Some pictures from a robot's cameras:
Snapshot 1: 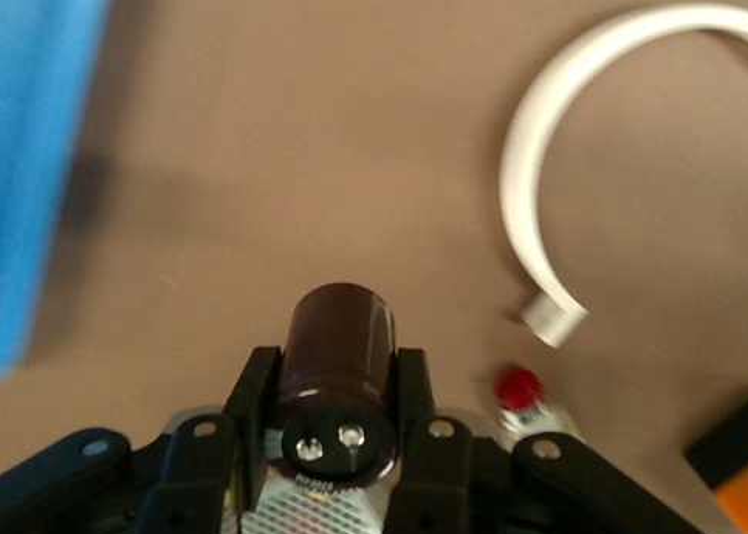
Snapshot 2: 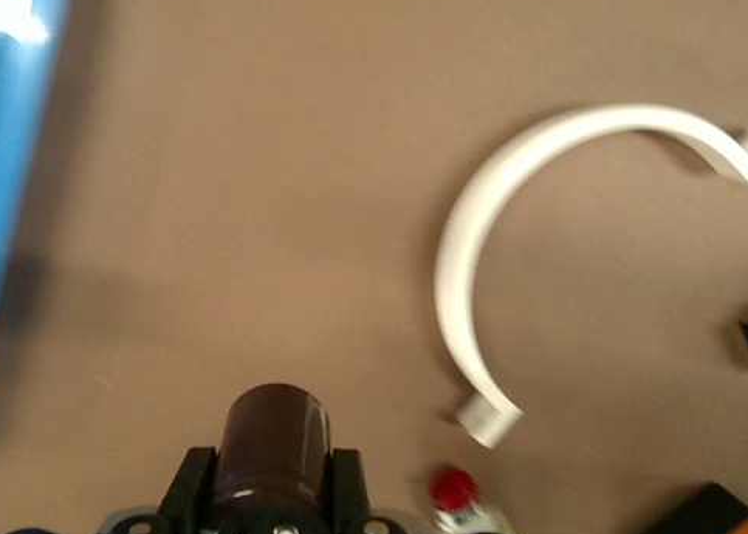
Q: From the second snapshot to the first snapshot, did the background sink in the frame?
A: no
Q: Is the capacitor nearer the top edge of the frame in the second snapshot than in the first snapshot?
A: no
